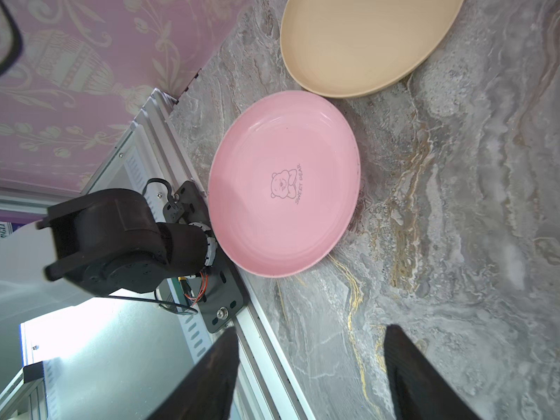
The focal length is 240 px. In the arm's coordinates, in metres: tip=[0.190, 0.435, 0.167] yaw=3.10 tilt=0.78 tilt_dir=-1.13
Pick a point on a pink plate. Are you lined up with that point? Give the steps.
Pink plate: pixel (284, 181)
Spot straight below the gripper: (374, 293)
Error right in the picture ≈ -0.104 m
Error up in the picture ≈ 0.119 m
Picture right, in the arm's axes = (cos(yaw), sin(yaw)) = (cos(3.10), sin(3.10)) = (-0.999, 0.042)
Picture up, in the arm's axes = (-sin(yaw), cos(yaw)) = (-0.042, -0.999)
Move = error right × picture right + error up × picture up = -0.104 × (-0.999, 0.042) + 0.119 × (-0.042, -0.999) = (0.099, -0.123) m
Goal = tip + move = (0.190, 0.435) + (0.099, -0.123) = (0.289, 0.312) m
Distance to move = √(0.099² + (-0.123)²) = 0.158 m
Lined up (within 0.02 m)? 0.158 ≥ 0.02, so no
